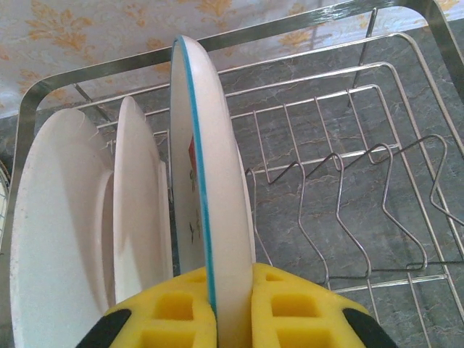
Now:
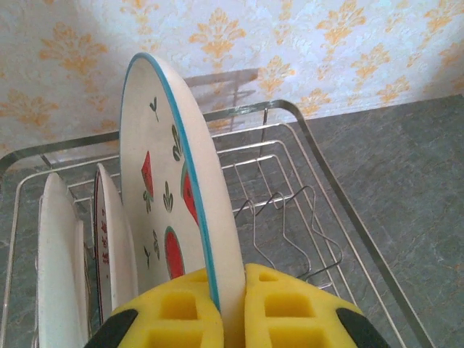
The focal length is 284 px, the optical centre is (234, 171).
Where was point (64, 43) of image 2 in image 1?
out of view
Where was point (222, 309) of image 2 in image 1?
on the gripper
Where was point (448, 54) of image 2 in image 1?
out of view
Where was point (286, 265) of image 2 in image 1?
[378, 234]
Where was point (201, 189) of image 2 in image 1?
moved
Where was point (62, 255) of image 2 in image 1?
[60, 233]
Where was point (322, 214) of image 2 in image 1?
[440, 168]
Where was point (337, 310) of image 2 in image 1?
on the gripper
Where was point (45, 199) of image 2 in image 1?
[34, 151]
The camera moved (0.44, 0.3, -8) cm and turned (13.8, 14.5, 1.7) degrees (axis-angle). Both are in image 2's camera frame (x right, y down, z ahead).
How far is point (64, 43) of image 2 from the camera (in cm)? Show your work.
Same point in image 1: out of view, so can't triangulate
Estimated depth ≈ 26.0 cm
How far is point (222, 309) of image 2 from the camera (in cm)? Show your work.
Same point in image 1: it moves with the camera, so can't triangulate
Estimated depth ≈ 6.5 cm
